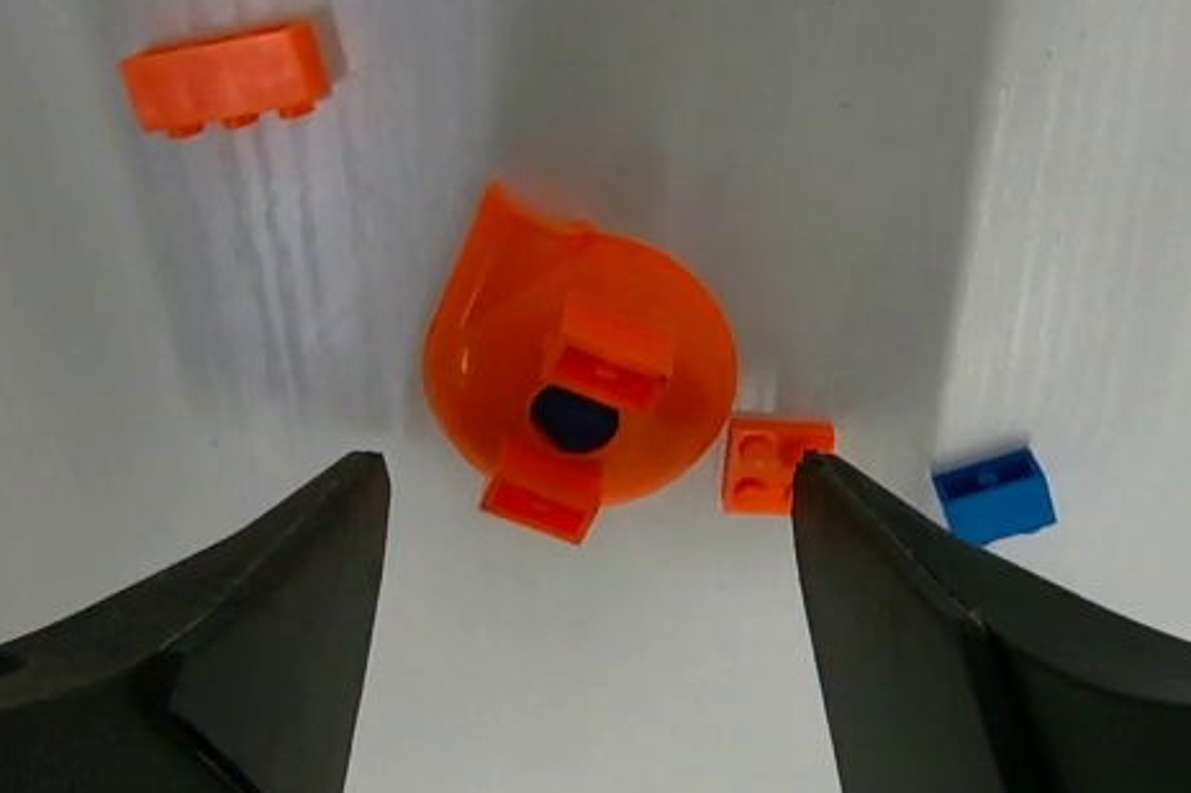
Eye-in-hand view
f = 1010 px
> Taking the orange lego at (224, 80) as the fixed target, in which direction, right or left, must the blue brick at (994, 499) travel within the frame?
left
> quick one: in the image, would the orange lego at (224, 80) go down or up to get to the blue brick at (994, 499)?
down
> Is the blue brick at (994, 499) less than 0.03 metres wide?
Yes.
